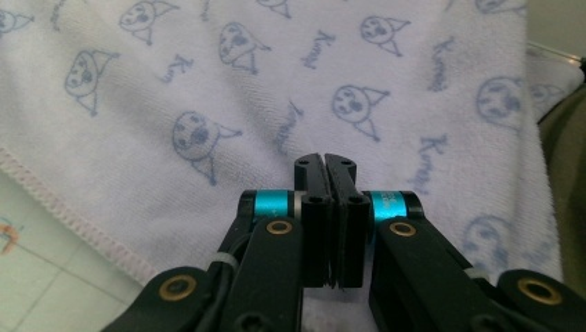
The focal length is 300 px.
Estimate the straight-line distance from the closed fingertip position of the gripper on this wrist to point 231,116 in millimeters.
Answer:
45

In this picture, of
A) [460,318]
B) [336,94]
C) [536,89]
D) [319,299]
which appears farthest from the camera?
[536,89]

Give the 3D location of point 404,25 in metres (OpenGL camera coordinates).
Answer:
(0.062, 0.079, -0.168)

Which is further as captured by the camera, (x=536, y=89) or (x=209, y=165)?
(x=536, y=89)

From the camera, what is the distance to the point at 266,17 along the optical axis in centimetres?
16.4

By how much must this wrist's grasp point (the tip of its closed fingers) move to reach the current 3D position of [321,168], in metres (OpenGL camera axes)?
(0.000, 0.007, 0.012)

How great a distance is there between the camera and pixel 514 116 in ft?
0.38

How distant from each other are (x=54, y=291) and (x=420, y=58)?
18.6 centimetres

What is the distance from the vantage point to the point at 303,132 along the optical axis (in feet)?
0.42

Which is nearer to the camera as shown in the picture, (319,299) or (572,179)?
(319,299)

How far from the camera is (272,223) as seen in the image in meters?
0.07

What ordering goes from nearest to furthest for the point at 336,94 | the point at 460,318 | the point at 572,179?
the point at 460,318, the point at 336,94, the point at 572,179

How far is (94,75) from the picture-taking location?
0.12 meters

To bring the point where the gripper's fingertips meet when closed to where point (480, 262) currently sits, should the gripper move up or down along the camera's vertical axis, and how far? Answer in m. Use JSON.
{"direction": "down", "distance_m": 0.022}

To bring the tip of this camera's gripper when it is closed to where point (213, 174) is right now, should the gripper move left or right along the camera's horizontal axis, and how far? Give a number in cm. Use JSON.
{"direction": "left", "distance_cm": 3.7}

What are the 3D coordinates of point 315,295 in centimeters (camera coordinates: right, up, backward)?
(0.6, -3.6, -8.5)

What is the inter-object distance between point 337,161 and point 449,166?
0.04 meters

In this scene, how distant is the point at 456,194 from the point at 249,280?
0.08 meters

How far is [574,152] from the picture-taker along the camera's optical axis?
0.681ft

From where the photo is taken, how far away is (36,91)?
113mm

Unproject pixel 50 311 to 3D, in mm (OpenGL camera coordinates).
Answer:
(-75, -45, -92)

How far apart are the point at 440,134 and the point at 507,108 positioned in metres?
0.03

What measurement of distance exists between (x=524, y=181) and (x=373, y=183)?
5.6 cm

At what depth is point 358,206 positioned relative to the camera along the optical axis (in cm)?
7.9

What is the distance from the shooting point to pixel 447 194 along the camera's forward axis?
10.4 centimetres

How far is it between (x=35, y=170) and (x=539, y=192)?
0.620 ft

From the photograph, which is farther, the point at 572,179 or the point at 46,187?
the point at 572,179
